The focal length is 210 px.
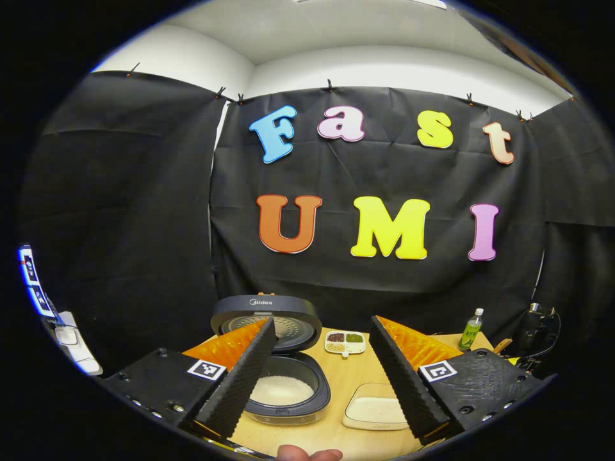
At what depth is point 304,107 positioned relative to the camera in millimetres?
852

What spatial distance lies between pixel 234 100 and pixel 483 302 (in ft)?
5.87

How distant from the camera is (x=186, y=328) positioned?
78.9 cm

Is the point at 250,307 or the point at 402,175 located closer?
the point at 250,307

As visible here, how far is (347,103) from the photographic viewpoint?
0.80m

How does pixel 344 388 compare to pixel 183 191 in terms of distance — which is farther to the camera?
pixel 183 191

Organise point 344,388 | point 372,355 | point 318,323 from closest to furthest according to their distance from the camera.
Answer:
1. point 318,323
2. point 344,388
3. point 372,355

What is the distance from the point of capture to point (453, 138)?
0.68 m

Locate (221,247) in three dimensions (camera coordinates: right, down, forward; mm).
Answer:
(-446, 96, 987)

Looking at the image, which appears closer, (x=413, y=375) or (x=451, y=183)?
(x=413, y=375)

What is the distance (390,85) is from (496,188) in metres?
0.80

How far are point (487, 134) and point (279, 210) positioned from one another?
1138mm

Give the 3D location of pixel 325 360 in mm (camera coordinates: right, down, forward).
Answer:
(43, 453, 508)

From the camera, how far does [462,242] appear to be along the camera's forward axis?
70.2 cm

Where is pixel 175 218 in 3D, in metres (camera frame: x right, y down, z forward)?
(-0.606, -0.066, 0.793)

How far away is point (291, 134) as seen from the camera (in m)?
0.88

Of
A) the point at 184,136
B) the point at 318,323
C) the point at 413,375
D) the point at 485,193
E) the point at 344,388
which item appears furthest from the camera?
the point at 184,136

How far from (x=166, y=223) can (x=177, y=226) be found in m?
0.06

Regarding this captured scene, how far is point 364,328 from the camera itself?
81.9cm

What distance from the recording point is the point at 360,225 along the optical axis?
0.83 meters

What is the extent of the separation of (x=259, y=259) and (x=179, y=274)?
411 mm

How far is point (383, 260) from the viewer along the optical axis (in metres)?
0.82

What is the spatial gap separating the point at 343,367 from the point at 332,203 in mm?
706
